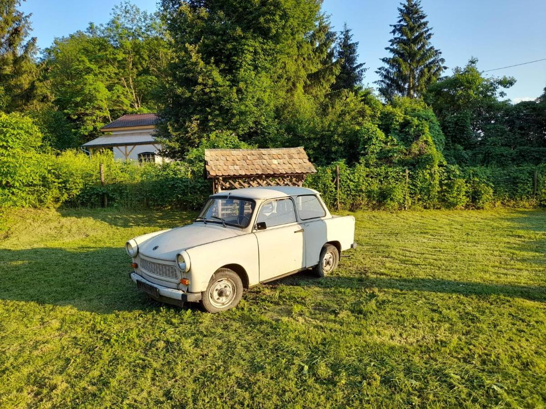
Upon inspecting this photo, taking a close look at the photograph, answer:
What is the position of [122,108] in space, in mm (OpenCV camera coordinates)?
(-15251, -9760, 33531)

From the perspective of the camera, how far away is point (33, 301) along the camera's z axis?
5.12 metres

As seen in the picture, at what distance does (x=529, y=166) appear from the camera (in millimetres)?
14695

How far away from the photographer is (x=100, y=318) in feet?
14.5

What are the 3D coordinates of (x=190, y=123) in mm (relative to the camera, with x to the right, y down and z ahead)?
(-4000, -3934, 16016)

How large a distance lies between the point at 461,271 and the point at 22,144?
41.1ft

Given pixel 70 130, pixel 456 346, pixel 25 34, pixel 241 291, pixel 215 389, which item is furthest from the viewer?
pixel 70 130

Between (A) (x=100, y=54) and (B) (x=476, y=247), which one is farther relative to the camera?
(A) (x=100, y=54)

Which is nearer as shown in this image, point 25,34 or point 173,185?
point 173,185

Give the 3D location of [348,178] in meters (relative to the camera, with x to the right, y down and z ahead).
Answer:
(3.01, -1.04, 13.20)

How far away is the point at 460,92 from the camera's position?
20125mm

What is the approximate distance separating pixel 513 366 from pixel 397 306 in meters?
1.58

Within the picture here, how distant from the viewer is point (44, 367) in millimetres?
3387

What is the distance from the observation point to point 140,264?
481cm

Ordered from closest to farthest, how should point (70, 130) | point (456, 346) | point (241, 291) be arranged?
1. point (456, 346)
2. point (241, 291)
3. point (70, 130)

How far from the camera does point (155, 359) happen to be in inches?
136

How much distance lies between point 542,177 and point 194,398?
54.7ft

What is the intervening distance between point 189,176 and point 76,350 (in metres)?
9.13

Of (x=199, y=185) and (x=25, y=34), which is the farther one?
(x=25, y=34)

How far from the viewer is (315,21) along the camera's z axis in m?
22.3

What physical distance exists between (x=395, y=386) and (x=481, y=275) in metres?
3.95

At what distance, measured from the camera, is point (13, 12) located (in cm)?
2322

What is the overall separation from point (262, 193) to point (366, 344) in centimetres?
271
